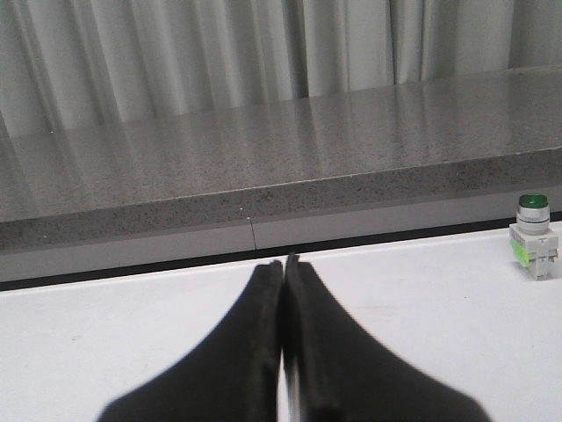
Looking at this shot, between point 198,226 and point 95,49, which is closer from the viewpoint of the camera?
point 198,226

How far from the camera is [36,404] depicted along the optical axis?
0.371 metres

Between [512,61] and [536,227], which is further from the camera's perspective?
[512,61]

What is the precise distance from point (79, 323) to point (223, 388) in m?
0.477

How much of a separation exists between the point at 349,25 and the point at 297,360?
41.92 inches

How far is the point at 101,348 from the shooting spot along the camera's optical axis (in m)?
0.428

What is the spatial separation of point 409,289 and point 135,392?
41.9cm

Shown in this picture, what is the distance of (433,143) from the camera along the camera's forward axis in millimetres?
571

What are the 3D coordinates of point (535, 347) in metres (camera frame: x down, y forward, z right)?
(0.126, 0.350, 0.204)

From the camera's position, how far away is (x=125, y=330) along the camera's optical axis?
1.483 feet

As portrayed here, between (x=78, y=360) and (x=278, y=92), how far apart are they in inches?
32.97

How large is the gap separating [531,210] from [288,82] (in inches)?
30.50

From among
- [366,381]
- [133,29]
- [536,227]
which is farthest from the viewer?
[133,29]

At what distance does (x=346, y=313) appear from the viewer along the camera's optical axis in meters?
0.090

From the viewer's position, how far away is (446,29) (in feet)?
3.528

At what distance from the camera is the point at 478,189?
1.674 feet

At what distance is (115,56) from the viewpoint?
106.0 centimetres

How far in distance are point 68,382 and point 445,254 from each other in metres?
0.407

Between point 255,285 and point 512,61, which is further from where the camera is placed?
point 512,61

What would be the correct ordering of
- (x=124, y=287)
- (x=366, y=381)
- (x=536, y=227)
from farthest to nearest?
1. (x=124, y=287)
2. (x=536, y=227)
3. (x=366, y=381)

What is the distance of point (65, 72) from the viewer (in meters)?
1.075

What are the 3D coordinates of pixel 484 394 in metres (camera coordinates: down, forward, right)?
(0.148, 0.317, 0.148)

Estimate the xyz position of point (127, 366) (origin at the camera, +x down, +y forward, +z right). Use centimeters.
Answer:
(16.1, 40.0, -14.2)
